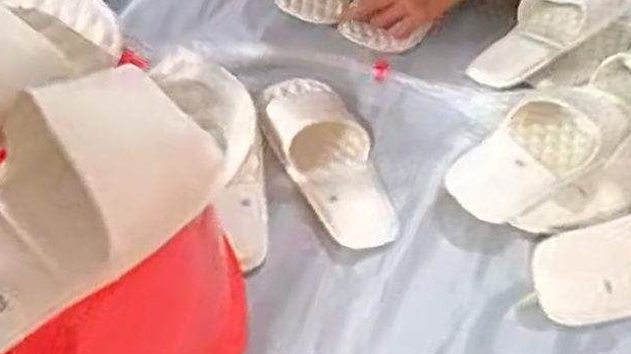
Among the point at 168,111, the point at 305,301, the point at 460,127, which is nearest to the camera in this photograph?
the point at 168,111

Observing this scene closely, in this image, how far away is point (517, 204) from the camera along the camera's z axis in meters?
0.793

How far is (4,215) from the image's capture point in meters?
0.447

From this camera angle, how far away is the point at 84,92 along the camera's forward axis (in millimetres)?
479

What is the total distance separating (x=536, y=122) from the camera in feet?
2.728

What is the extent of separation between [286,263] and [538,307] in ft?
0.781

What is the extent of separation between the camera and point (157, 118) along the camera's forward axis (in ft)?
1.556

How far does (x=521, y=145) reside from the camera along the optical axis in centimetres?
82.7

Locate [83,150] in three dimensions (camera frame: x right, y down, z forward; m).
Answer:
(-0.141, -0.016, 0.467)

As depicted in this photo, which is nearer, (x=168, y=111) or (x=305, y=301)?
(x=168, y=111)

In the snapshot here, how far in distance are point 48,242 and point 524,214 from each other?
1.646 feet

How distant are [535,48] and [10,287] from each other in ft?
2.272

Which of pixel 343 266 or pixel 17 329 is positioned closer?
pixel 17 329

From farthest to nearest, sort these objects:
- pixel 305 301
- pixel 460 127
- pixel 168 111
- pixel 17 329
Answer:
pixel 460 127, pixel 305 301, pixel 168 111, pixel 17 329

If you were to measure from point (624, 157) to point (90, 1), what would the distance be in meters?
0.566

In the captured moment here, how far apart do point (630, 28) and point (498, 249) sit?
330mm

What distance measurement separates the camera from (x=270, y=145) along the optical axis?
2.689ft

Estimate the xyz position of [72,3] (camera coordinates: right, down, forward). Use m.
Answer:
(-0.167, -0.119, 0.525)

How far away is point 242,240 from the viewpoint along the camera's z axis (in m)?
0.753

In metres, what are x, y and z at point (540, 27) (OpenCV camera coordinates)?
(0.268, -0.178, 0.935)

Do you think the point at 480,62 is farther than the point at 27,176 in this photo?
Yes

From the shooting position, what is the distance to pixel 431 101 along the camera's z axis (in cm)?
89.7

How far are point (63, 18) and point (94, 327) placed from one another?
26.0cm
